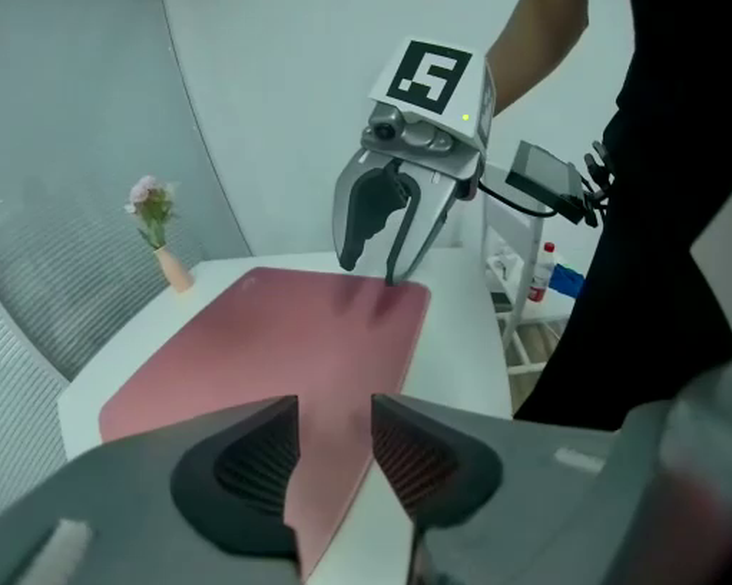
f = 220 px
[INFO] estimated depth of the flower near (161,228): 0.395 m
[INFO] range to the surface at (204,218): 0.856 m
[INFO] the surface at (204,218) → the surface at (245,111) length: 0.570 m
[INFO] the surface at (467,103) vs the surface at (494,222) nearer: the surface at (467,103)
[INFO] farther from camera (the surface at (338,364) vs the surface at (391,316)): the surface at (391,316)
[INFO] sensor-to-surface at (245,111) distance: 0.728 m
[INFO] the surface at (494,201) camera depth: 0.737 m
